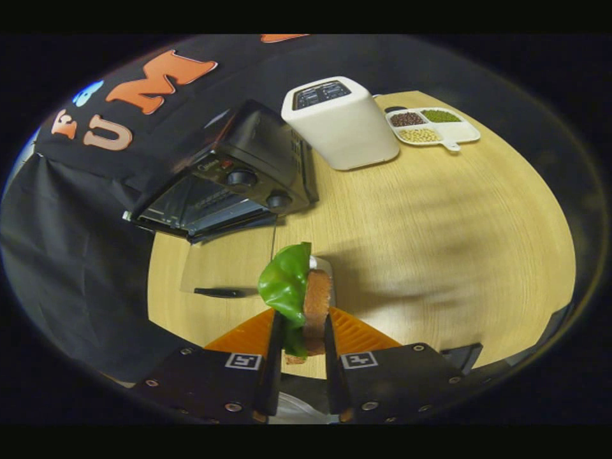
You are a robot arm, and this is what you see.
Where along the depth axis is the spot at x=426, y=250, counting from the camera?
Approximately 9.0 in.
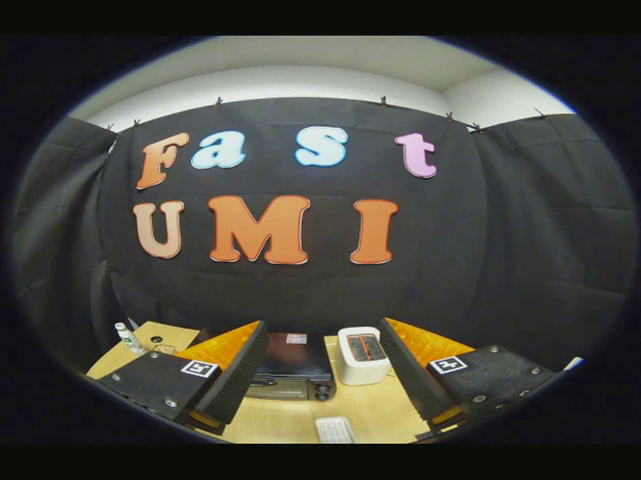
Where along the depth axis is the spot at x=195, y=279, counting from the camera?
Approximately 31.9 in.
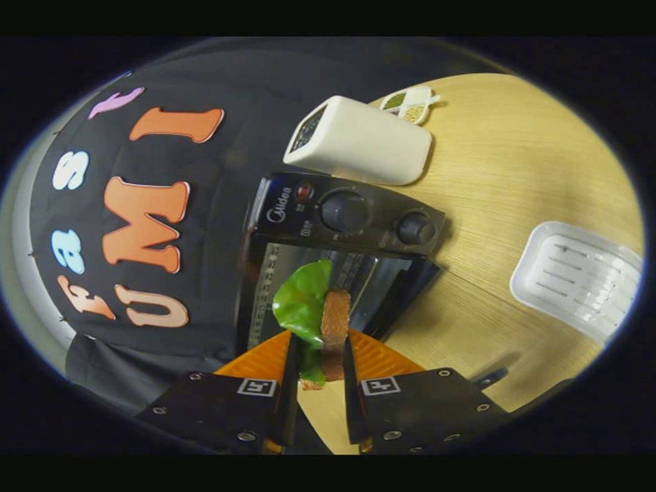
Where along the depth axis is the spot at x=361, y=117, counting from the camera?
Approximately 8.6 in.
